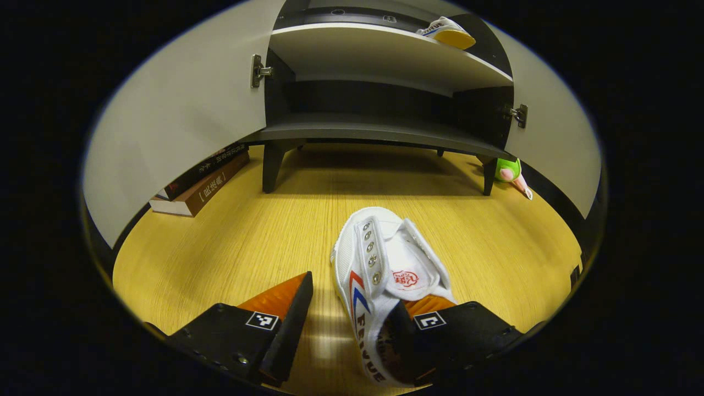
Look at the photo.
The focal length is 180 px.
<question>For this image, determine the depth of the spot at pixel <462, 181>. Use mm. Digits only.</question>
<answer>353</answer>
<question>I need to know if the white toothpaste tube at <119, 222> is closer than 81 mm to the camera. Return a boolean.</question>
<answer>No white toothpaste tube visible.</answer>
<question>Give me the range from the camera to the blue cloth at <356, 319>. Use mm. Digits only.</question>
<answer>Not in the image.</answer>
